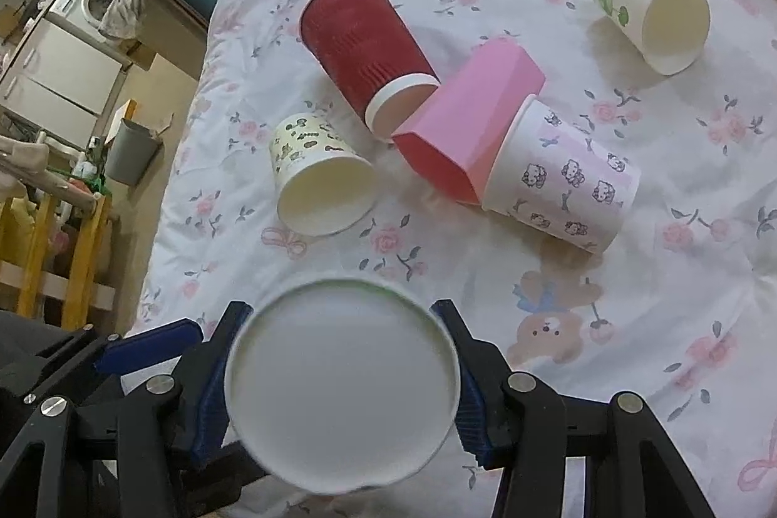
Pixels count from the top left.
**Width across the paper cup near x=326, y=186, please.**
I'd estimate 6.4 centimetres.

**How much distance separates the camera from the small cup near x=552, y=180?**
Depth: 16.1 centimetres.

